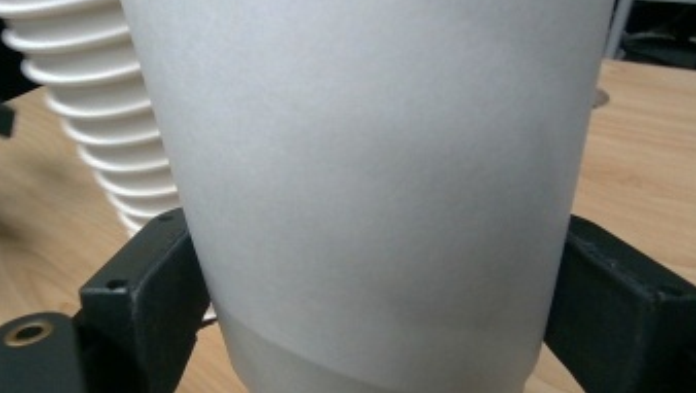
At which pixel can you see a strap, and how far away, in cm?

not in the image

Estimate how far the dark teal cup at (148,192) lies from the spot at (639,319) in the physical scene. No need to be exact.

dark teal cup not visible

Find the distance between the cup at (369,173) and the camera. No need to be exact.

5 cm

